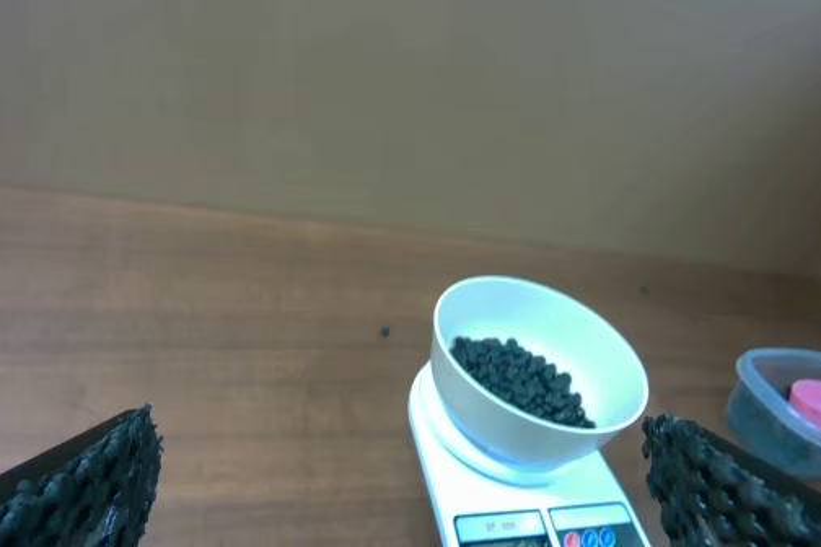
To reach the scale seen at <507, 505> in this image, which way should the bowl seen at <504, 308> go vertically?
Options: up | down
down
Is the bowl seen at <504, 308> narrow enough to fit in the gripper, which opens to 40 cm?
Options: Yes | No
Yes
